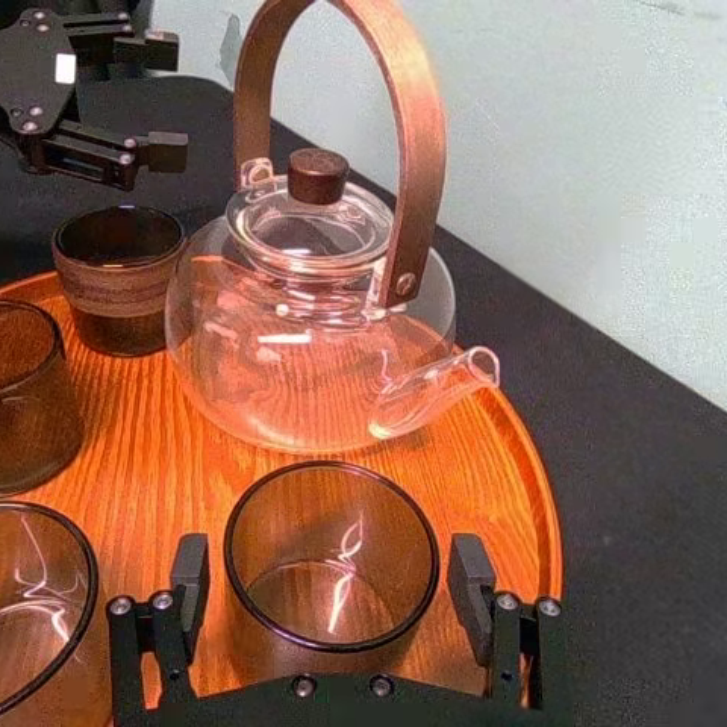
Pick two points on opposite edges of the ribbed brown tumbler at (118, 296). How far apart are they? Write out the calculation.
Actual size ≈ 8.7 cm
Edges: (118, 206), (118, 355)
Size in the image = 355 − 206 = 149 px
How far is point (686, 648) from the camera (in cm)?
22.7
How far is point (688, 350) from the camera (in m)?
0.348
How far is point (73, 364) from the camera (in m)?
0.328
